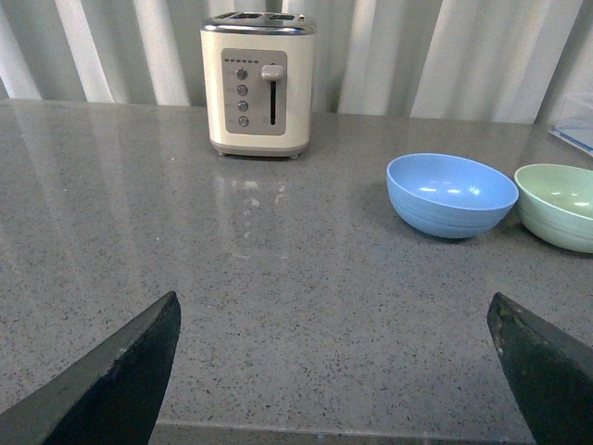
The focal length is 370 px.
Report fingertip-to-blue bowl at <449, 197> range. 389 millimetres
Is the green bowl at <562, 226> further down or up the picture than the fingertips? up
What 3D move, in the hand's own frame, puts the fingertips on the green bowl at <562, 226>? right by 249 millimetres; down by 106 millimetres; forward by 229 millimetres
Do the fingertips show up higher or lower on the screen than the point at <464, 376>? higher
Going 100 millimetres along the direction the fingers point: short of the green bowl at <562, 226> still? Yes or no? yes
